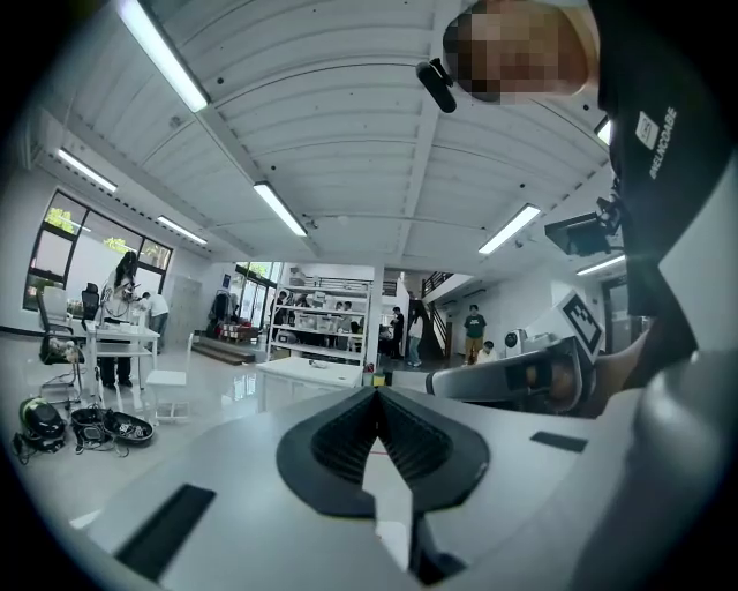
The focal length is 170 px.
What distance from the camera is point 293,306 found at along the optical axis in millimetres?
3263

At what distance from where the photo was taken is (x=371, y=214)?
2444 millimetres

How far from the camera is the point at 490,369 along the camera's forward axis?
111 mm

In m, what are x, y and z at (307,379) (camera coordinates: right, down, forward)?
(-0.469, 0.572, 1.158)

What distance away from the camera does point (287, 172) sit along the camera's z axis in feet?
5.496

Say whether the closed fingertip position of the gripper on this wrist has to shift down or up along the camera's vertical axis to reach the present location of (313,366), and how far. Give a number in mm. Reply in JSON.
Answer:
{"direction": "down", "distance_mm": 529}

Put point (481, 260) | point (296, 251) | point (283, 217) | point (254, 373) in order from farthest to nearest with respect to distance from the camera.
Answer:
point (296, 251), point (481, 260), point (254, 373), point (283, 217)

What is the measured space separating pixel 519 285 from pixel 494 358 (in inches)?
74.96

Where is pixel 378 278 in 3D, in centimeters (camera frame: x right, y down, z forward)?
(15.1, -47.6, 380.3)

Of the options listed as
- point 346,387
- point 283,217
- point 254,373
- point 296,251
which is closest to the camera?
point 346,387

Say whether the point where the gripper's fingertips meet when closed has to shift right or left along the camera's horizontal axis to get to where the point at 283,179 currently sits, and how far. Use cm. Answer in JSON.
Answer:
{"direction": "left", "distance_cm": 111.9}

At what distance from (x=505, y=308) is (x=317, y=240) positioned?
16.015 feet

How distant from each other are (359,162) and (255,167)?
1.219 m

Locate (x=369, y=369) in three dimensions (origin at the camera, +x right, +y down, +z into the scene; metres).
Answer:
(-0.047, 1.355, 3.250)

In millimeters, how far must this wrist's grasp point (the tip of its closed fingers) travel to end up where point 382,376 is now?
3190

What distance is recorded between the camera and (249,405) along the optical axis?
1699mm

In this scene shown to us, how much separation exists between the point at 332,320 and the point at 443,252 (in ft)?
8.418

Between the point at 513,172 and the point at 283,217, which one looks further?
the point at 283,217

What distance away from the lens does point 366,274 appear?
18.590ft

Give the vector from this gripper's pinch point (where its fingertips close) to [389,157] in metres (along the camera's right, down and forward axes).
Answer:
(0.167, -1.506, 1.362)

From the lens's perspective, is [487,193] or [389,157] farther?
[487,193]

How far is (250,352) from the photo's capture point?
361.2 cm

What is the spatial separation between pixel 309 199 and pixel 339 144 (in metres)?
0.994

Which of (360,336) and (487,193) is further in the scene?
(360,336)

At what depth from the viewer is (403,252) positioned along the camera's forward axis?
331.1cm

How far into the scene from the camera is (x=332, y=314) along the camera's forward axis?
3226mm

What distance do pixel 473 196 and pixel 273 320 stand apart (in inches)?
155.28
